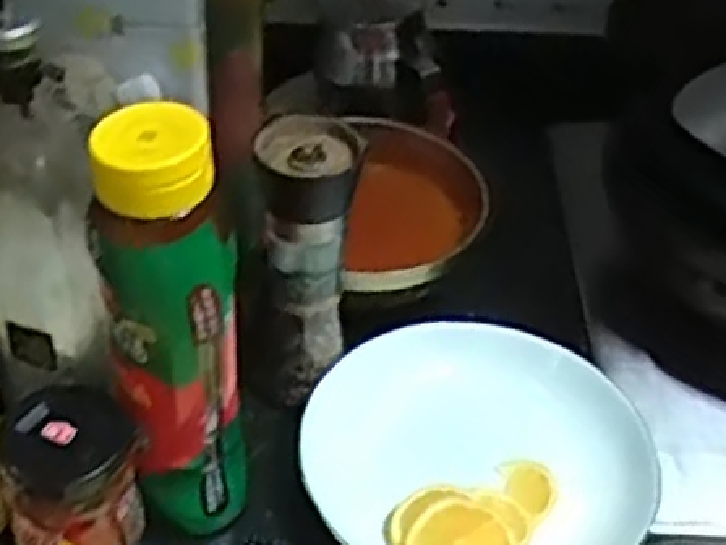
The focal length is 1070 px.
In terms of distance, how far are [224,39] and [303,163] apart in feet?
0.270

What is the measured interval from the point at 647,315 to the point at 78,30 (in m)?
0.401

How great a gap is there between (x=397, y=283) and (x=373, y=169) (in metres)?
0.183

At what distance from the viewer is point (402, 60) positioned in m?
0.809

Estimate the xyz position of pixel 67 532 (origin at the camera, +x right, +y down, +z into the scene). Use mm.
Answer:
(-148, 130, 526)

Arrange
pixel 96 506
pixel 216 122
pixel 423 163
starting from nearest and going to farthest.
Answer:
pixel 96 506 < pixel 216 122 < pixel 423 163

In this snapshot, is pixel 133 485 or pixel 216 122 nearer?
pixel 133 485

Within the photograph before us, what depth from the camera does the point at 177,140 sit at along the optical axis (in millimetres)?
467

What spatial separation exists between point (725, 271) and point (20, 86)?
0.401 m

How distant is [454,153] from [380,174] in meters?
0.083

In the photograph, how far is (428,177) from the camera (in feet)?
2.564

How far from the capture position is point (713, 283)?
636 millimetres

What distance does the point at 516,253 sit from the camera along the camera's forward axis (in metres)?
0.818

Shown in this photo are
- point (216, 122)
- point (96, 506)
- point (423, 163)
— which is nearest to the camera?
point (96, 506)

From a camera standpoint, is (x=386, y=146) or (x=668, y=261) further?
(x=386, y=146)

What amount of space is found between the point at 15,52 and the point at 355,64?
1.231ft

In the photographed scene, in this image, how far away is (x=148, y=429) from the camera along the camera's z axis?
540 millimetres

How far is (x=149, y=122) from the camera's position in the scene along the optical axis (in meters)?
0.472

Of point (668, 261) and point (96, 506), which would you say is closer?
point (96, 506)

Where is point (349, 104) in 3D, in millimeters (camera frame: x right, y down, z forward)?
(-11, -132, 840)

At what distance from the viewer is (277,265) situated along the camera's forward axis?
0.612m

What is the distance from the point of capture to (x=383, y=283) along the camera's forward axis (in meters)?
0.669

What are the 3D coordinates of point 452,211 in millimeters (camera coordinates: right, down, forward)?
(64, -43, 763)
